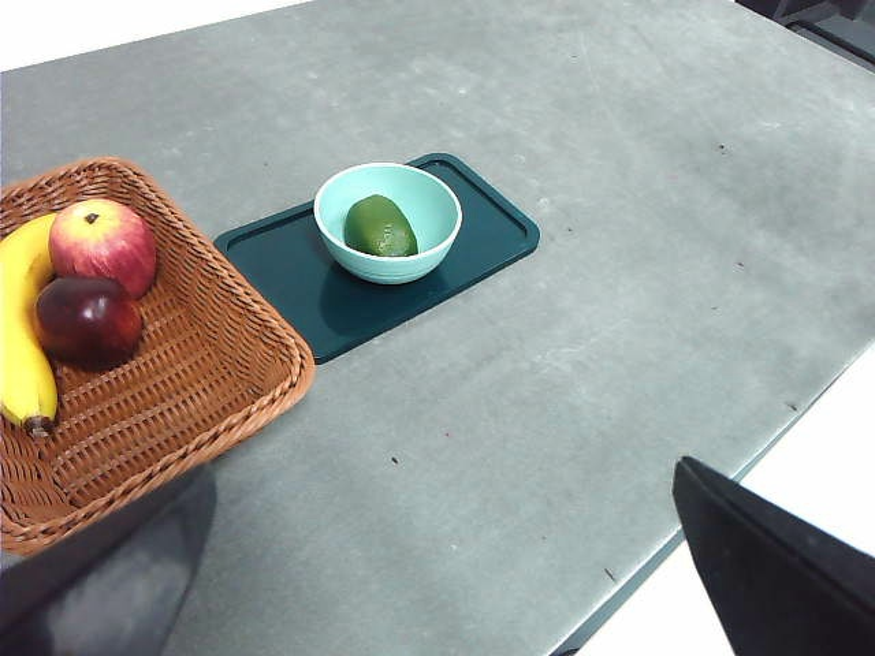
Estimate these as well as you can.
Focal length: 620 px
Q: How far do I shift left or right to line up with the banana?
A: left by 282 mm
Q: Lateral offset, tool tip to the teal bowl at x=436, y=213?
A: left by 11 mm
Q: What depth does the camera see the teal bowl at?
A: 537 mm
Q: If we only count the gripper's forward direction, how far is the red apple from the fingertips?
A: 320 mm
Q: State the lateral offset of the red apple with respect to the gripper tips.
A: left by 239 mm
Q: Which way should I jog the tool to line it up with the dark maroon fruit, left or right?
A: left
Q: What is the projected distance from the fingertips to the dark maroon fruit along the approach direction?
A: 274 mm
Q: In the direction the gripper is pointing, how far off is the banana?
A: 280 mm
